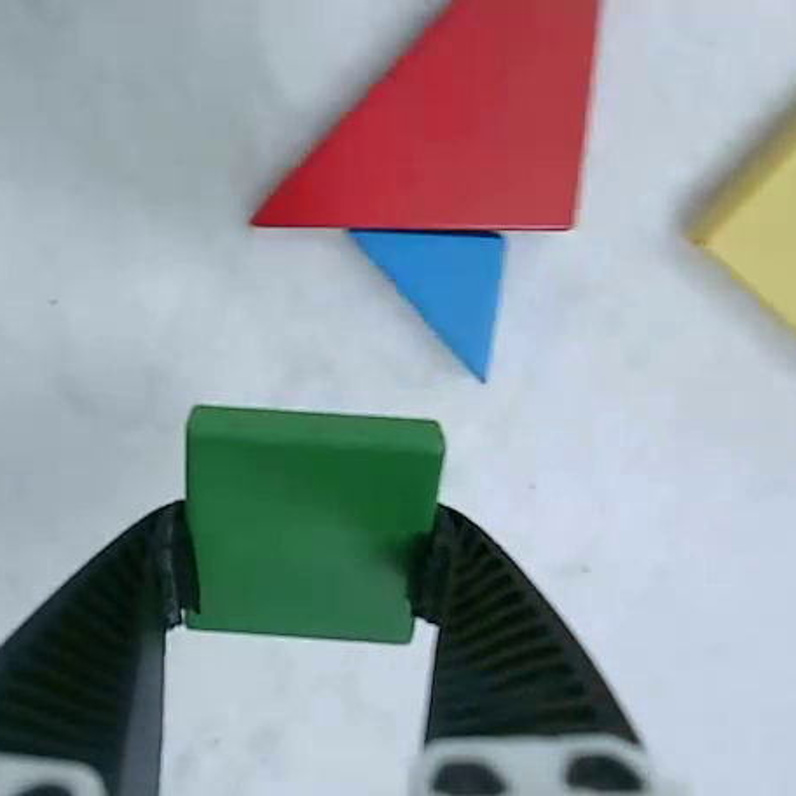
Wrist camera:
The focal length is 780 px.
Q1. depth of the red triangle near (470, 123)
A1. 15.9 cm from the camera.

Q2. Determine the physical width of the green square near (313, 522).
A2. I'd say 3.9 cm.

Q3. Which is the more faraway one, the small blue triangle near (446, 290) or the green square near (313, 522)?
A3. I think the small blue triangle.

